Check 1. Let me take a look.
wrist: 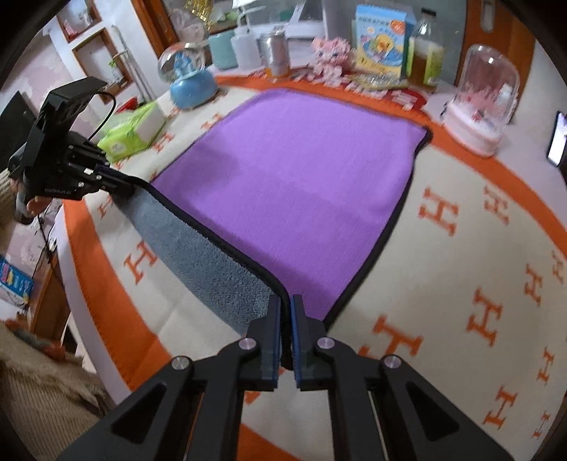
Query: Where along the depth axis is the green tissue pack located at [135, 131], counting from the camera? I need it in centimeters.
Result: The z-distance from the camera to the green tissue pack located at [135, 131] is 27.6 cm.
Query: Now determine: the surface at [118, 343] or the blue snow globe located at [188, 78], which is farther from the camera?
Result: Checking the surface at [118, 343] against the blue snow globe located at [188, 78], the farther from the camera turns out to be the blue snow globe located at [188, 78].
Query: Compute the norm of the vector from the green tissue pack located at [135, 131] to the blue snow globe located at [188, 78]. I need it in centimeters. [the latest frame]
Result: As the crow flies, the green tissue pack located at [135, 131] to the blue snow globe located at [188, 78] is 14.3 cm.
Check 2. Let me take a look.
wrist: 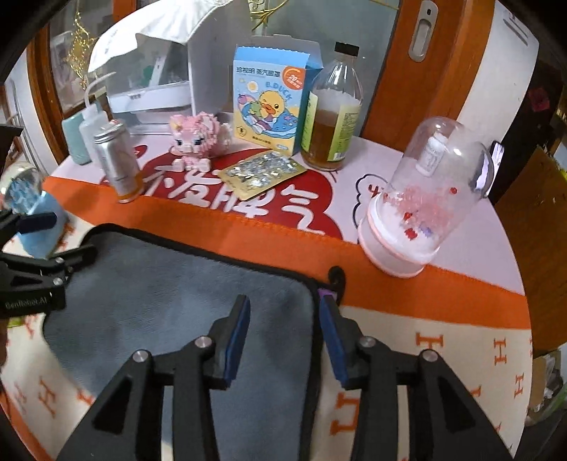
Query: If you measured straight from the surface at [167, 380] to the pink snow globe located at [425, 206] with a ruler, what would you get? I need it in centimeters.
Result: The distance separating the surface at [167, 380] and the pink snow globe located at [425, 206] is roughly 23.0 cm.
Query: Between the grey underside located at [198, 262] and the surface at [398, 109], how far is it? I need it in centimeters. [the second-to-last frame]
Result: From the surface at [398, 109] to the grey underside located at [198, 262] it is 35.7 cm.
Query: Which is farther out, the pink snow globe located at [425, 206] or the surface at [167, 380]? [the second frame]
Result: Of the pink snow globe located at [425, 206] and the surface at [167, 380], the camera is farther from the pink snow globe located at [425, 206].
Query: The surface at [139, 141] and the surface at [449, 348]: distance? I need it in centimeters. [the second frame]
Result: Taking depth into account, the surface at [139, 141] and the surface at [449, 348] are 62.5 cm apart.
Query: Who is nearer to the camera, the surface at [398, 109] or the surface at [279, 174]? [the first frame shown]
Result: For the surface at [398, 109] versus the surface at [279, 174], closer to the camera is the surface at [279, 174].
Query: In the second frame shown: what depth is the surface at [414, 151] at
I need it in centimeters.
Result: Looking through the camera, the surface at [414, 151] is about 15.5 cm away.
